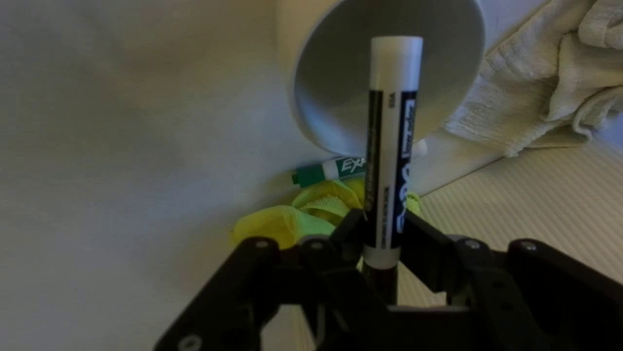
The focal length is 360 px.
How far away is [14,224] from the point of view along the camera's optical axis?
0.981ft

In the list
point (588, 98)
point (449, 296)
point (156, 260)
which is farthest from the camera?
point (156, 260)

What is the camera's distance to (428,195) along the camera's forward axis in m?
0.39

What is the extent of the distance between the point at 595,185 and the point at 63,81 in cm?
41.9

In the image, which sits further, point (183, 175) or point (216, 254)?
point (216, 254)

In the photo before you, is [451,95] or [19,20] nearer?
[451,95]

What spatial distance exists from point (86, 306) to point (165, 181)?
23.5 cm

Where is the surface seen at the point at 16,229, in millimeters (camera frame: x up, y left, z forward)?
(-44, 252, 304)

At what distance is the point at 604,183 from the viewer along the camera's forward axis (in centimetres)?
31.2

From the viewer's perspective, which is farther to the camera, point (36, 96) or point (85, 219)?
point (85, 219)

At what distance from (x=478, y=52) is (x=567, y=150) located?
0.893 ft

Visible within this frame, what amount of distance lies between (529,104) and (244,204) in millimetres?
273

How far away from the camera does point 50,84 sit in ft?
0.72

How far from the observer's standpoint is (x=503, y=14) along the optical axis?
0.25m

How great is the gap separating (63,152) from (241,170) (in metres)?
0.13

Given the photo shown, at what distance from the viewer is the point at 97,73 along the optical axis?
222 mm

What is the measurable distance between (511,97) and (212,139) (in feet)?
0.82

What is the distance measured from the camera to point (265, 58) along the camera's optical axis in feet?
0.78

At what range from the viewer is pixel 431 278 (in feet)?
0.42

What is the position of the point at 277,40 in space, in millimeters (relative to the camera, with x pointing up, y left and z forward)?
(88, 23, 230)

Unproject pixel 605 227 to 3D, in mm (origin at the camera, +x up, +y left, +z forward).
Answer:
(-41, -239, 293)

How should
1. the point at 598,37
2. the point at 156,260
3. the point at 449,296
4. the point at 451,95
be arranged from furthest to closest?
the point at 156,260
the point at 598,37
the point at 451,95
the point at 449,296

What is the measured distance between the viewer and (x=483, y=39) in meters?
0.14
